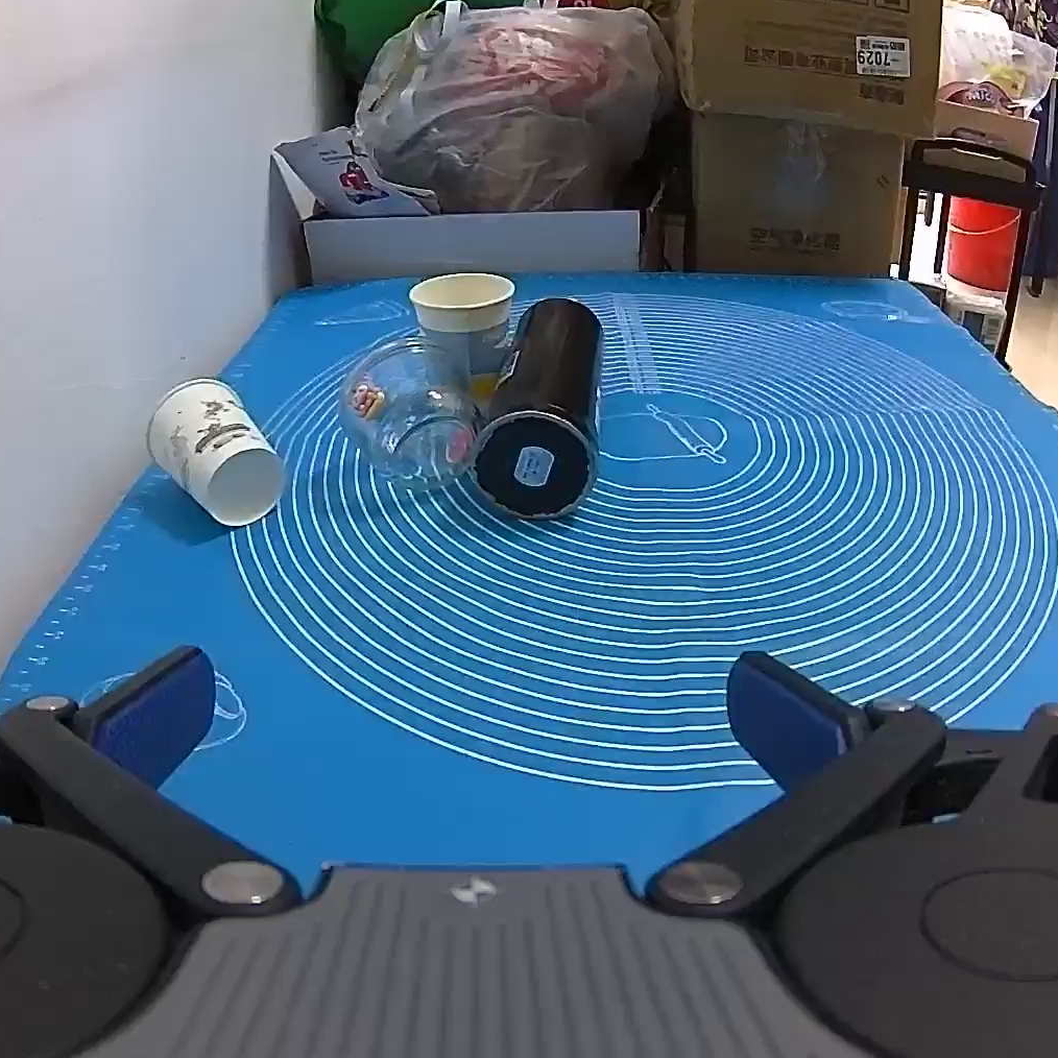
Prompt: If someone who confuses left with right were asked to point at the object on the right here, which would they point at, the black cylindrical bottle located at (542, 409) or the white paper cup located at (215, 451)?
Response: The white paper cup.

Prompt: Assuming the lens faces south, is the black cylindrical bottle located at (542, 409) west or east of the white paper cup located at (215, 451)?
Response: West.

